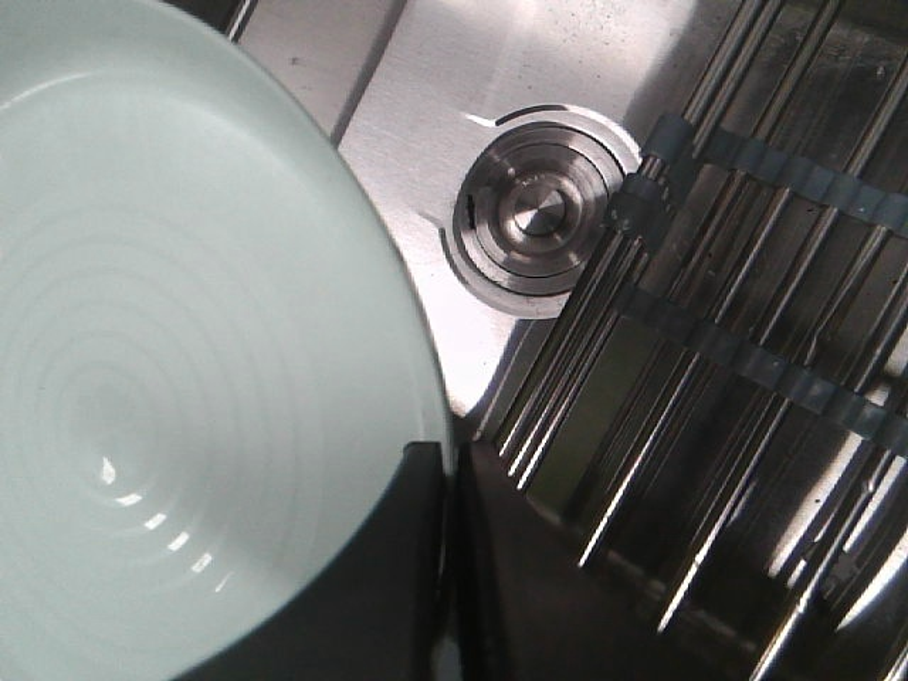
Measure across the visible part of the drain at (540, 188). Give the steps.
Real size ~ 13.1 cm
Endpoints: (490, 304), (569, 125)
Size in the image = sqrt((569 - 490)**2 + (304 - 125)**2) = 196 px
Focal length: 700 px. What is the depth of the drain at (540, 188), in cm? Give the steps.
Distance = focal length * real size / size in the image = 700 * 13.1 / 196 = 46.8 cm
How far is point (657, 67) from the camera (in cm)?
45.5
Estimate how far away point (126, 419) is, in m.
0.15
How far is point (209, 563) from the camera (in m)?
0.15
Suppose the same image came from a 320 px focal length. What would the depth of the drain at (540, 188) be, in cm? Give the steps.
Distance = focal length * real size / size in the image = 320 * 13.1 / 196 = 21.4 cm
